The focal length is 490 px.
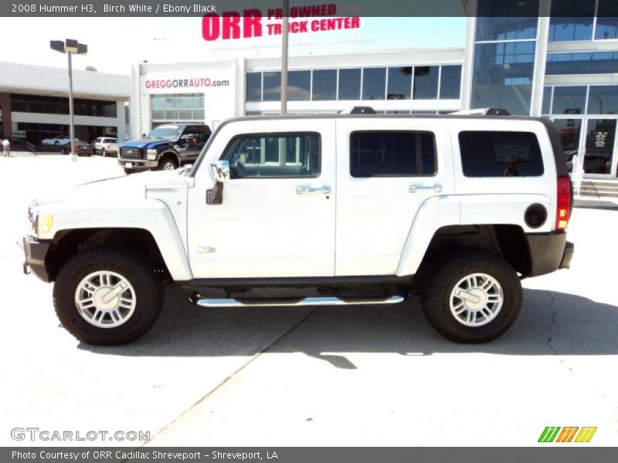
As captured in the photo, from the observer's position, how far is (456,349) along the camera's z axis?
421cm

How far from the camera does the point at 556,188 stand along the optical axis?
4191 mm

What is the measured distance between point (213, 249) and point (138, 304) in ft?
2.51

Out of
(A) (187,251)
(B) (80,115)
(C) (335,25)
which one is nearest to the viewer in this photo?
(A) (187,251)

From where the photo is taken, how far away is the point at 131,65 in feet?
112

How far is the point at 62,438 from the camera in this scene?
2896 millimetres

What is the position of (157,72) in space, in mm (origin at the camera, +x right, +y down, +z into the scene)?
(-10411, -10944, 33781)

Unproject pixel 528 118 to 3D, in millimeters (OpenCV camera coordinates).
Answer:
(1934, -996, 4312)

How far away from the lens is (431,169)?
417 centimetres

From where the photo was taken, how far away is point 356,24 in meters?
30.4

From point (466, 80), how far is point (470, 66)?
545 mm

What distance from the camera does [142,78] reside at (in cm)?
3431

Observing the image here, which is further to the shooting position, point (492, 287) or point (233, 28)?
point (233, 28)

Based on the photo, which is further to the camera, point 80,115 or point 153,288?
point 80,115

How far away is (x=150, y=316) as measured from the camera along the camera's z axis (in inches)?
160

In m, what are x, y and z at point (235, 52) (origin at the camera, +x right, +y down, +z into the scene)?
(-4.81, -11.84, 32.31)

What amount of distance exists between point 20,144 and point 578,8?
55826 millimetres

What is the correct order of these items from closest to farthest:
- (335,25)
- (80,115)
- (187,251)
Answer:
(187,251) → (335,25) → (80,115)

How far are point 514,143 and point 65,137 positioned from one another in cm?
6109

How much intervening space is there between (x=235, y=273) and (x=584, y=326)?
11.2ft

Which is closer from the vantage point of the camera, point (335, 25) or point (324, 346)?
point (324, 346)

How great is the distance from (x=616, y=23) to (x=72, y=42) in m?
37.5

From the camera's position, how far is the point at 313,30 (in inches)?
1260
